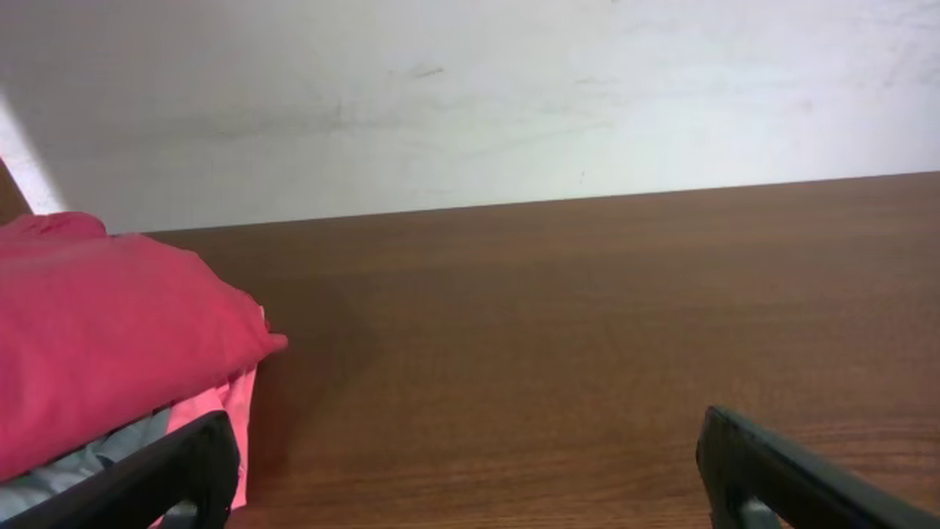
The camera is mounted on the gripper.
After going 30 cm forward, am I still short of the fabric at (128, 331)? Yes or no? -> No
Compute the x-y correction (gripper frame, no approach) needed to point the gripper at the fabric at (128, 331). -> Left by 17.3 cm, then down by 6.3 cm
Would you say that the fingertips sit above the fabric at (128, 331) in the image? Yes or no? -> No
